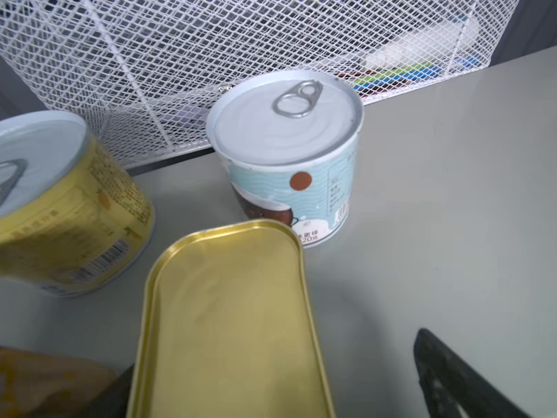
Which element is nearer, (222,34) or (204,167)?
(222,34)

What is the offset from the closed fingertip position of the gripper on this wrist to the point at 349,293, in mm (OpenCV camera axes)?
(30, -10, 26)

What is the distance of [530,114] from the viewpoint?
0.174m

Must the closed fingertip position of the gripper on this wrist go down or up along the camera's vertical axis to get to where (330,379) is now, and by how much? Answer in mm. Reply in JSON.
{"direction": "down", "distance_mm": 19}

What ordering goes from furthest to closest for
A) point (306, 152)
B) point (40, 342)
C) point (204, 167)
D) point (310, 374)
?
point (204, 167), point (40, 342), point (306, 152), point (310, 374)

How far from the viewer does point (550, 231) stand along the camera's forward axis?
12.0 centimetres

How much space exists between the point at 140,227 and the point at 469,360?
18.2 cm

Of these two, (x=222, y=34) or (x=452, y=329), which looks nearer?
(x=452, y=329)

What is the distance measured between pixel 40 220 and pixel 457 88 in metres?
0.305

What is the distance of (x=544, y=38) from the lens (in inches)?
14.65

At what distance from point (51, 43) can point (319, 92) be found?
0.490 feet

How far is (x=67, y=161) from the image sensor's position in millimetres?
112

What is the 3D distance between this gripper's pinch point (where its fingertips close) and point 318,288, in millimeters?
35

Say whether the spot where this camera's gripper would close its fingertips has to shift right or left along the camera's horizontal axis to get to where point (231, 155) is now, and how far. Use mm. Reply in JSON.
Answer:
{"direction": "left", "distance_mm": 26}

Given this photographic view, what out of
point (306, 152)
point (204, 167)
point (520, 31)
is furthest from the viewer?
point (520, 31)

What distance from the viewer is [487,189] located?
0.141 m

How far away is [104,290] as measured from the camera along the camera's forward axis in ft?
0.465

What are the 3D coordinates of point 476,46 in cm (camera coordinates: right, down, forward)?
(18.6, -14.3, 20.5)

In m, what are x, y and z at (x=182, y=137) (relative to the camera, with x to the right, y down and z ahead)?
(-0.076, -0.054, 0.196)

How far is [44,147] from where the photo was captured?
0.121 metres

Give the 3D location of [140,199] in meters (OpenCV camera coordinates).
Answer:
(-0.085, -0.006, 0.153)

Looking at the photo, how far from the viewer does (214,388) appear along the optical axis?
0.214 feet

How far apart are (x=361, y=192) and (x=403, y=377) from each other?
0.318 feet

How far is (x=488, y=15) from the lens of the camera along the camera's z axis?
18.7 centimetres

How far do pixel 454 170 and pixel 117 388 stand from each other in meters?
0.201

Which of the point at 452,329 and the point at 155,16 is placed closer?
the point at 452,329

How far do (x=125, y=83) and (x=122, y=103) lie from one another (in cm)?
1.3
